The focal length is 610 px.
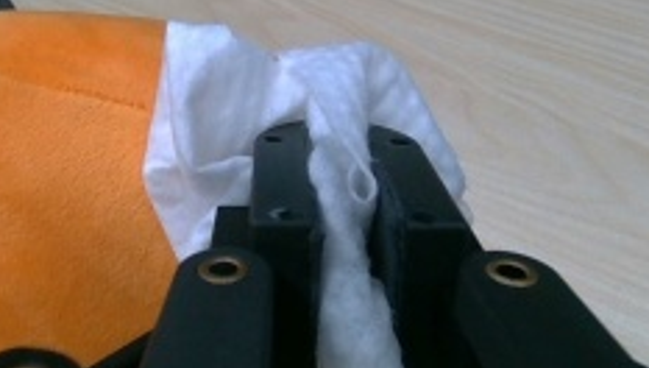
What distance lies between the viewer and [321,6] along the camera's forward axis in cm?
27.8

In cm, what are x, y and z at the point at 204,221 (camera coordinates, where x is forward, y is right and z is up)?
(9.9, -2.0, -0.6)

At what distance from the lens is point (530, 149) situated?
21.0 centimetres

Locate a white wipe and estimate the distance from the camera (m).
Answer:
[293, 115], 0.108 m

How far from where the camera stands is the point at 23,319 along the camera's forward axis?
9.8 cm

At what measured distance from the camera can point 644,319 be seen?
0.171 metres

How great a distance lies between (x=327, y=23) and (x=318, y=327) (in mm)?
208

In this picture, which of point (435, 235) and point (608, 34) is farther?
point (608, 34)

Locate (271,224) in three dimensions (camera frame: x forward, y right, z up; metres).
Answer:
(0.075, -0.007, -0.005)

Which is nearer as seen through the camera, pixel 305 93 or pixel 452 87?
pixel 305 93

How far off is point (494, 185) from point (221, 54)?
0.125 m

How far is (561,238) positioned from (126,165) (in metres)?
0.137

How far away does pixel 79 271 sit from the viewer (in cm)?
9.9

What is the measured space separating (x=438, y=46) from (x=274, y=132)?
0.541 feet

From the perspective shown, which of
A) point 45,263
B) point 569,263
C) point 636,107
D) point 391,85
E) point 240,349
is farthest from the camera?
point 636,107

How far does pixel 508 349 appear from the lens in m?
0.061

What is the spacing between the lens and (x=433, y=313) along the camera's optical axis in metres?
0.081

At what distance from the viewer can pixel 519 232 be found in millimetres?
191
